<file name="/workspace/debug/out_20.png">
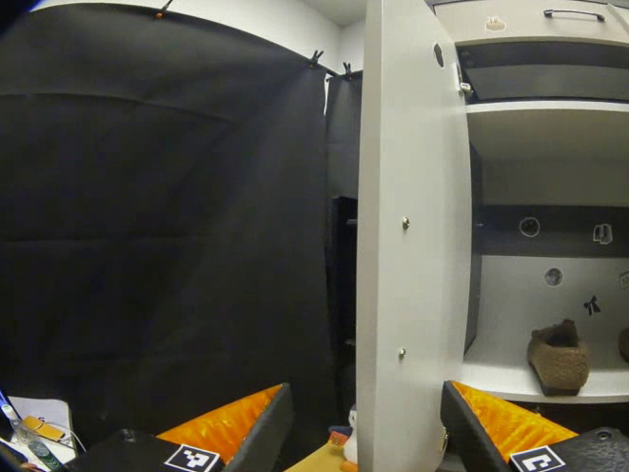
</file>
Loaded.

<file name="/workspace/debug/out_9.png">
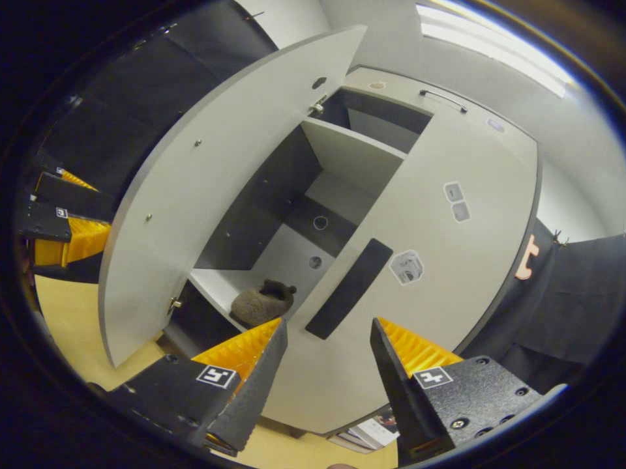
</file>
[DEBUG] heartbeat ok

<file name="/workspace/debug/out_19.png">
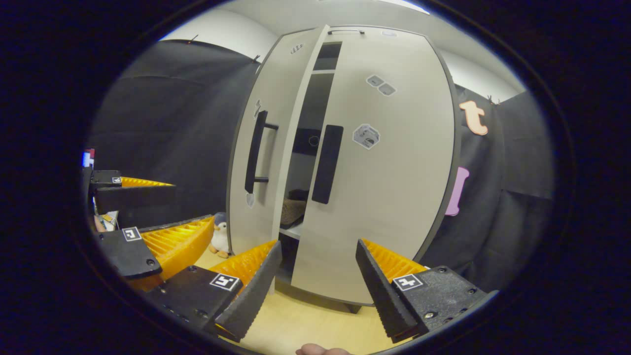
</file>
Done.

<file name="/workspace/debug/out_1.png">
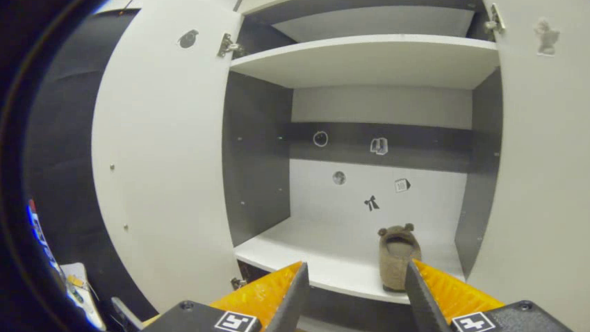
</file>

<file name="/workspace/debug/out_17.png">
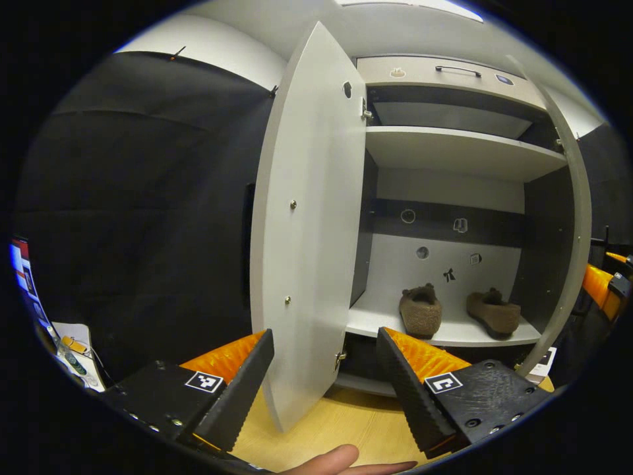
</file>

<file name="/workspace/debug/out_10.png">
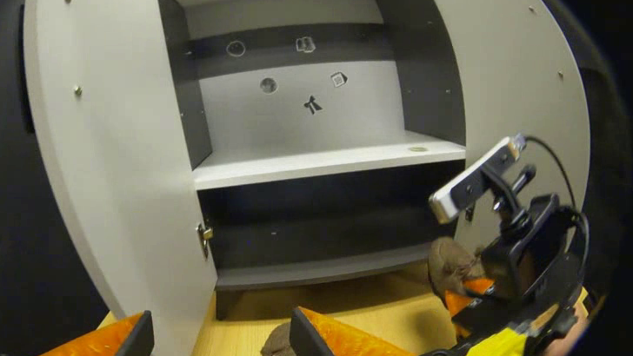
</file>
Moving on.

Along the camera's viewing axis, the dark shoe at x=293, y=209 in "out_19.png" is 37.0cm out.
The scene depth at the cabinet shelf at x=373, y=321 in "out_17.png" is 40.2cm.
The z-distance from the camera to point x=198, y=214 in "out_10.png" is 36.8cm.
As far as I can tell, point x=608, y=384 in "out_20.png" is 21.1cm from the camera.
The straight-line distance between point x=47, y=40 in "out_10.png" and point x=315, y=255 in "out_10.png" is 50.8cm.
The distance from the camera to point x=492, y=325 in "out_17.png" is 27.0cm.
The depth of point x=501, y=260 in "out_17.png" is 46.0cm.
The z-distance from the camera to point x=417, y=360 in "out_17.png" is 9.1cm.
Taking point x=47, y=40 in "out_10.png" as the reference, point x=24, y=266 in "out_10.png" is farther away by 28.2cm.
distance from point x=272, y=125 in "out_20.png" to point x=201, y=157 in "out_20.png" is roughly 29.8cm
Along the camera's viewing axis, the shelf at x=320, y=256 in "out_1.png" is 44.1cm out.
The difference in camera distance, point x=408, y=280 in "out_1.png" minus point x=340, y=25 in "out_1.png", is -31.7cm.
